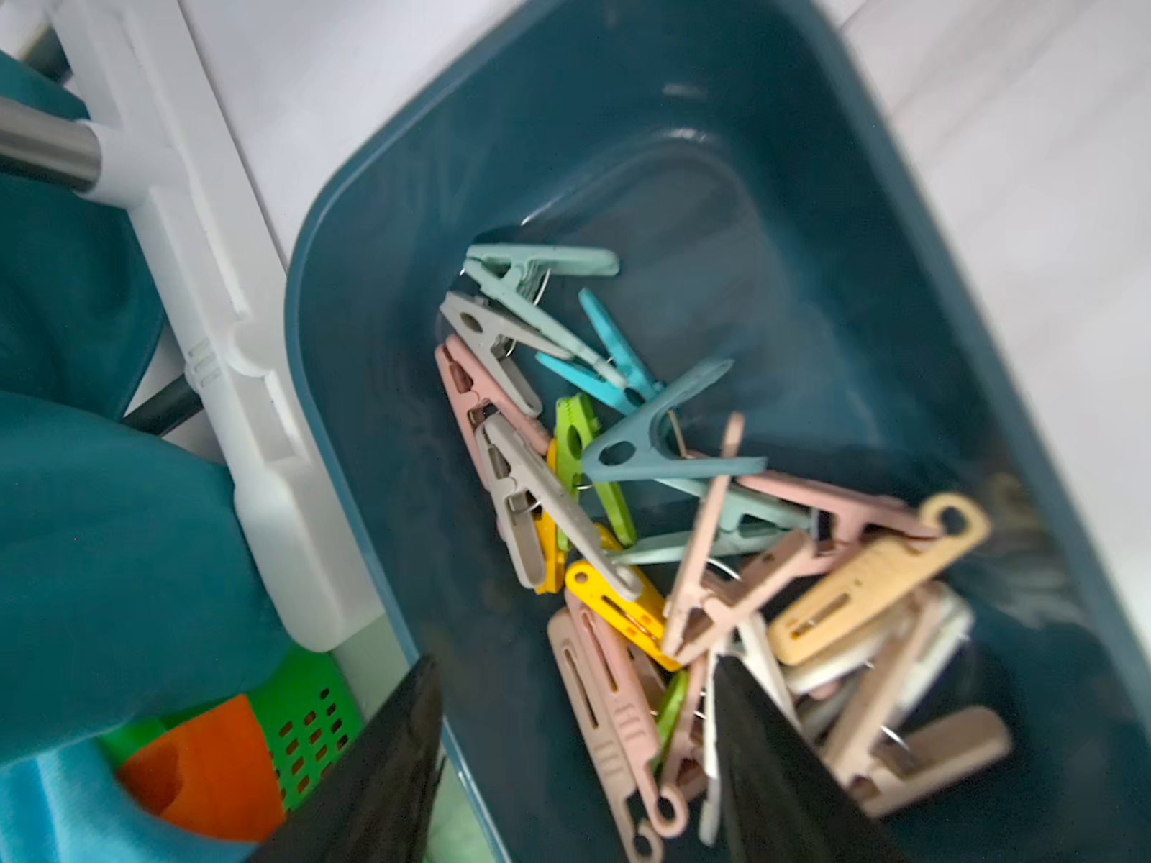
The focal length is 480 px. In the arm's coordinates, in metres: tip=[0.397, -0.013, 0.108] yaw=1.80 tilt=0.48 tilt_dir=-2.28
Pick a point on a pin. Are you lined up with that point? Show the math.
Pin: at (627, 454)
Going straight down, the gripper lands at: (643, 553)
Offset right in the image ≈ -0.006 m
Offset up in the image ≈ 0.032 m
Image right, in the arm's axes = (cos(yaw), sin(yaw)) = (cos(1.80), sin(1.80)) = (-0.227, 0.974)
Image up, in the arm's axes = (-sin(yaw), cos(yaw)) = (-0.974, -0.227)
Move = offset right * image right + offset up * image up = -0.006 * (-0.227, 0.974) + 0.032 * (-0.974, -0.227) = (-0.030, -0.013) m
New position = tip + move = (0.397, -0.013) + (-0.030, -0.013) = (0.367, -0.026) m
Distance to move = sqrt((-0.030)^2 + (-0.013)^2) = 0.033 m
Lined up (within 0.02 m)? 0.033 >= 0.02, so no
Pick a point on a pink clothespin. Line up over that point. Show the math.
Pink clothespin: at (853, 508)
Going straight down, the gripper lands at: (643, 553)
Offset right in the image ≈ 0.063 m
Offset up in the image ≈ 0.020 m
Image right, in the arm's axes = (cos(yaw), sin(yaw)) = (cos(1.80), sin(1.80)) = (-0.227, 0.974)
Image up, in the arm's axes = (-sin(yaw), cos(yaw)) = (-0.974, -0.227)
Move = offset right * image right + offset up * image up = 0.063 * (-0.227, 0.974) + 0.020 * (-0.974, -0.227) = (-0.034, 0.057) m
New position = tip + move = (0.397, -0.013) + (-0.034, 0.057) = (0.363, 0.044) m
Distance to move = sqrt((-0.034)^2 + 0.057^2) = 0.066 m
Lined up to begin with (within 0.02 m)? 0.066 >= 0.02, so no
